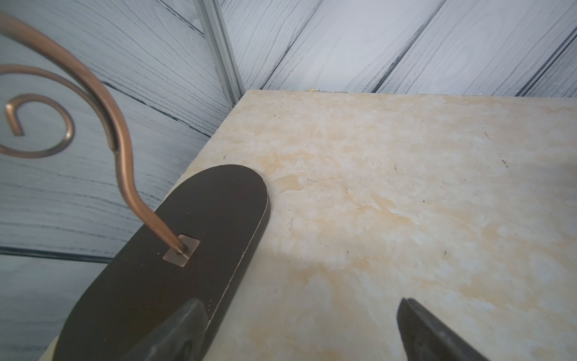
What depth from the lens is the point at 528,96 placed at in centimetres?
31.4

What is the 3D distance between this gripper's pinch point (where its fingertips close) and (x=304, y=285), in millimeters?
81

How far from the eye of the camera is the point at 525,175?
22.2 cm

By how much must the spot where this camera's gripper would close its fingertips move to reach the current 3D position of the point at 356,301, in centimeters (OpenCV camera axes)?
(5.0, 3.5, 6.6)

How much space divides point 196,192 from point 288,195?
0.326ft

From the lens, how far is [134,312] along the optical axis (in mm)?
148

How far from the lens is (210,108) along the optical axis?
14.95 inches

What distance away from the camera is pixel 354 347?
0.14 meters

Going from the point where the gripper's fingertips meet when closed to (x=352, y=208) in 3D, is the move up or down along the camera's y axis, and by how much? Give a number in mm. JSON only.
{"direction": "up", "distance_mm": 29}

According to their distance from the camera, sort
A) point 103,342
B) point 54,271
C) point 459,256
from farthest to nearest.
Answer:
1. point 54,271
2. point 459,256
3. point 103,342

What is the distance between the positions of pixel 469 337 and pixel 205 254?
206mm

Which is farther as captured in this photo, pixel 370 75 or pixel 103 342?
pixel 370 75

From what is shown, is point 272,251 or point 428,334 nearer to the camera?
point 428,334

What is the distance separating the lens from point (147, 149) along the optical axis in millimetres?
296

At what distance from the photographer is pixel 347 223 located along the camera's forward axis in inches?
8.06

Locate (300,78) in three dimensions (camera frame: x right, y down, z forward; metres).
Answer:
(0.015, -0.192, 0.381)

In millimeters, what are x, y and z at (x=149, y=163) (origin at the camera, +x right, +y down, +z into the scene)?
(-216, -34, 304)

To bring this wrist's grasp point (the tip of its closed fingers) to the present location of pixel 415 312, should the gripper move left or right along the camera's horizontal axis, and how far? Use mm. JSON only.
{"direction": "right", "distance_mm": 50}

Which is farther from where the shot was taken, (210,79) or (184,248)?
(210,79)

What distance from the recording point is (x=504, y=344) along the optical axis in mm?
137

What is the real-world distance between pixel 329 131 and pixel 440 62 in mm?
210

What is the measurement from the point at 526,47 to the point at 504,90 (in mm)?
53

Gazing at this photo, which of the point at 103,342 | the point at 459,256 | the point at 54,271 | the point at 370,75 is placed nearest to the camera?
the point at 103,342

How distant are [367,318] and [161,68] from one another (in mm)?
380

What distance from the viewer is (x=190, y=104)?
342 millimetres

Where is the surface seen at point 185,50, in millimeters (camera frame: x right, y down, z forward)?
(-171, -203, 320)

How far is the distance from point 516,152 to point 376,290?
24.7 centimetres
